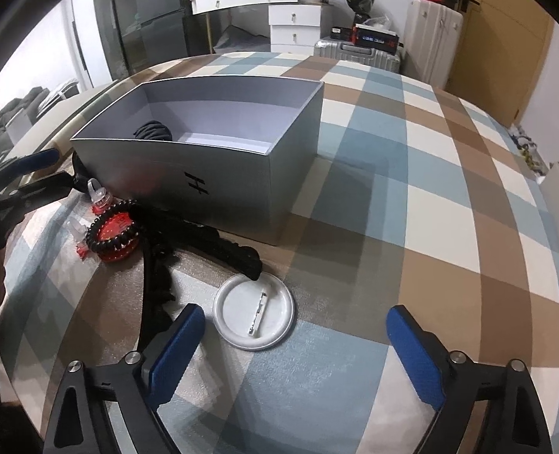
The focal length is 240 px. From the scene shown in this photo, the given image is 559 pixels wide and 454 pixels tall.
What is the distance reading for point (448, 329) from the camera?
10.1 cm

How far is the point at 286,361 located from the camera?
10.1cm

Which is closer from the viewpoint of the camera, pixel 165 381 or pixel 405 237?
pixel 165 381

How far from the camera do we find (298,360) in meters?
0.101

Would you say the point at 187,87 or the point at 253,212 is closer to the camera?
the point at 253,212

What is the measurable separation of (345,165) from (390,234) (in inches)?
2.77

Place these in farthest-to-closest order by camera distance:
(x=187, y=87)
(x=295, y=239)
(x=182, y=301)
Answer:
(x=187, y=87) > (x=295, y=239) > (x=182, y=301)

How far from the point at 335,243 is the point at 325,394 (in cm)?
8.5

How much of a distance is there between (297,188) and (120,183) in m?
0.134

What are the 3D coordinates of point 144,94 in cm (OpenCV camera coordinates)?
(-13.6, -13.2, 18.3)

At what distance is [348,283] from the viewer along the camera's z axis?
0.405 feet

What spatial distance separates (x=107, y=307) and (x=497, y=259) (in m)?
0.277

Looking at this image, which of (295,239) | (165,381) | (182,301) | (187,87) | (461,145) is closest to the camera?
(165,381)

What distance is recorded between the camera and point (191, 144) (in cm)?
9.7

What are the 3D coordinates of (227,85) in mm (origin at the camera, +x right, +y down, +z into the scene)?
(-42, -109, 157)

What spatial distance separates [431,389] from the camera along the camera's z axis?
0.053 meters

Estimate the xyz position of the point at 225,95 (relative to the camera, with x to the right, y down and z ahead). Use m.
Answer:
(-0.044, -0.104, 0.165)

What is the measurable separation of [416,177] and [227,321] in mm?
178

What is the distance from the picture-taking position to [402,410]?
0.261 feet

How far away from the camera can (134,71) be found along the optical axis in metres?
1.745

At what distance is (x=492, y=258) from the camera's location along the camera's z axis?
0.409ft

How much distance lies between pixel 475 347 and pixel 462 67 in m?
2.061

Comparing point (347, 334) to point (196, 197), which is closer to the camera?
point (347, 334)
